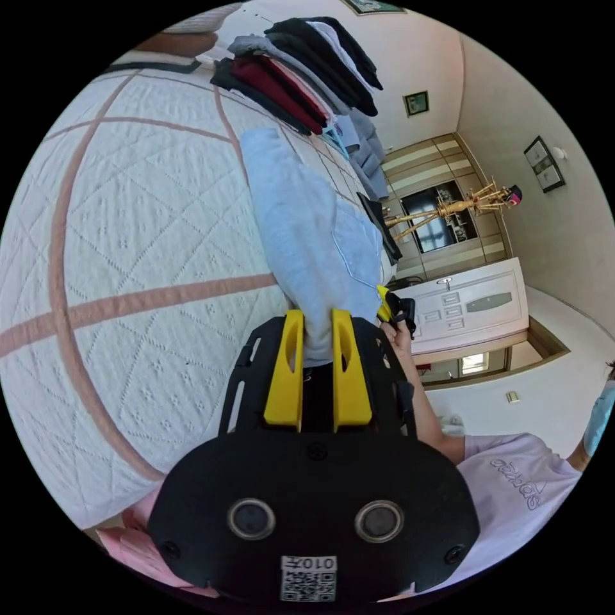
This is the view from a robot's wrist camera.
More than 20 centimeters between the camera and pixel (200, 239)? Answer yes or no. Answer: No.
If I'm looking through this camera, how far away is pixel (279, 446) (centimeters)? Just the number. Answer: 4.8
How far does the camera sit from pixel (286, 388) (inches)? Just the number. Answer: 2.9
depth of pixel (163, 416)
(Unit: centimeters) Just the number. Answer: 6.4
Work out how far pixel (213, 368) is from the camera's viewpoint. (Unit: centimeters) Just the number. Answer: 9.4
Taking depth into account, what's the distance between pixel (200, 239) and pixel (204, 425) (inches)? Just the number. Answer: 4.6
